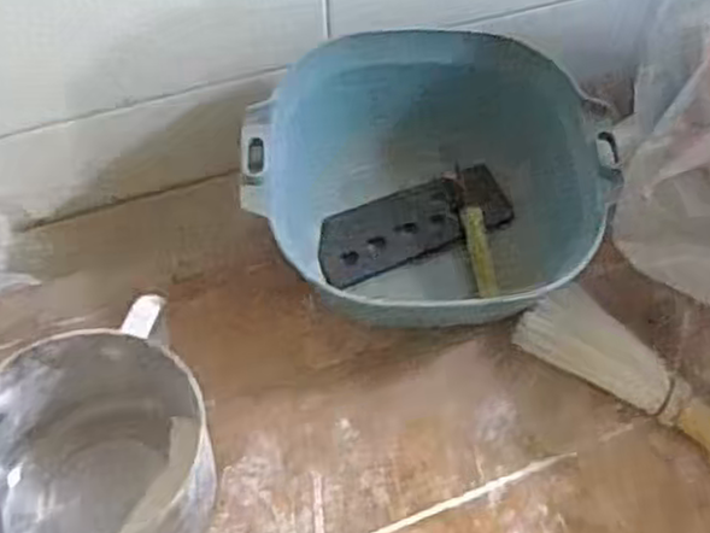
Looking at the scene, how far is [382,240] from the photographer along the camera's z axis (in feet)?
2.266

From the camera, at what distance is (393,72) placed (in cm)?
68.0

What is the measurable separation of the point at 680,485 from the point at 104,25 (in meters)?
0.531

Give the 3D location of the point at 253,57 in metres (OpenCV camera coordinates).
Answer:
(-0.080, -0.169, 0.698)

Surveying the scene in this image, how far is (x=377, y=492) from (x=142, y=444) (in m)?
0.162

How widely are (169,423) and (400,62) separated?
12.61 inches

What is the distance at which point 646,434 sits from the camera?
60.5cm

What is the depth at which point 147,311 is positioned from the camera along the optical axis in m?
0.578

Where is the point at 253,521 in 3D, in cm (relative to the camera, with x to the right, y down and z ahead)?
(-6.5, 16.5, 58.3)

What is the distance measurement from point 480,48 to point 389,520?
360mm

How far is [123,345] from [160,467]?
3.77 inches

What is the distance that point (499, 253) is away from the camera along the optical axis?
702mm

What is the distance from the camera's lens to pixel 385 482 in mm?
597

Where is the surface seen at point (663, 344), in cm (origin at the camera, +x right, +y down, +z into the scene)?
(23.9, 6.0, 66.0)

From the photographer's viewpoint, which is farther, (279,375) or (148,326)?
(279,375)

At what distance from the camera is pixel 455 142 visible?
2.309 feet

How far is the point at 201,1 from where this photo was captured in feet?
2.150

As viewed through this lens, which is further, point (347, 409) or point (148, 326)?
point (347, 409)

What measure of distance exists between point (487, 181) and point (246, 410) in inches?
10.43

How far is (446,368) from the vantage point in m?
0.648
